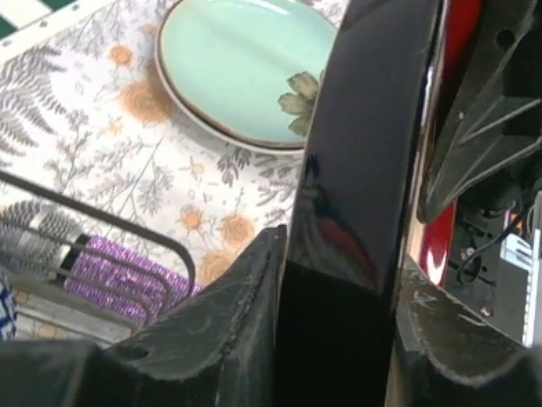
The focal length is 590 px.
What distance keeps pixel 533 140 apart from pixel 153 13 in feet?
1.410

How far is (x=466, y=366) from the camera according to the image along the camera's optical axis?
6.7 cm

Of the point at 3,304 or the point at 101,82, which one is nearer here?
the point at 3,304

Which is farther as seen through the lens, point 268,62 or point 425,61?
point 268,62

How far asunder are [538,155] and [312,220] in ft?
1.409

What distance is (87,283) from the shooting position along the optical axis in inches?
15.79

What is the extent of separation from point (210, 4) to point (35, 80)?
0.184 metres

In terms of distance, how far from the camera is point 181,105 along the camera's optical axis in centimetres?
51.0

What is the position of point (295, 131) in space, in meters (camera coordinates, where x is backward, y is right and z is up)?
(-0.541, 0.024, 0.066)

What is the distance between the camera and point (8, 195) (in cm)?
45.2

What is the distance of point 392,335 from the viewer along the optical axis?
0.329ft

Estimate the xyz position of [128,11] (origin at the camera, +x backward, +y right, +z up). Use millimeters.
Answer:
(-577, -135, 185)

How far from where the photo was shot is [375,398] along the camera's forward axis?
102 millimetres

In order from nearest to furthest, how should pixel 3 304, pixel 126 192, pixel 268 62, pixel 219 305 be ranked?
pixel 219 305
pixel 3 304
pixel 126 192
pixel 268 62

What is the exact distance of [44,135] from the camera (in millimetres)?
484

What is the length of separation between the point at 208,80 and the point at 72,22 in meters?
0.131

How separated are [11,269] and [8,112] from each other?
0.484ft

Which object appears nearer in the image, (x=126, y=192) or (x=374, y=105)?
(x=374, y=105)

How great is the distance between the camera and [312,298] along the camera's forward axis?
10.9 cm

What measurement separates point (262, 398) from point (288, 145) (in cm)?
42.7

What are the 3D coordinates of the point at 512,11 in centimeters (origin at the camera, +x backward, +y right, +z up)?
(-21.8, 9.4, 7.5)

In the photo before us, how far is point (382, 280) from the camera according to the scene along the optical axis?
0.102 m

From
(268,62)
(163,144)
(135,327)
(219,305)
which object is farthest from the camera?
(268,62)
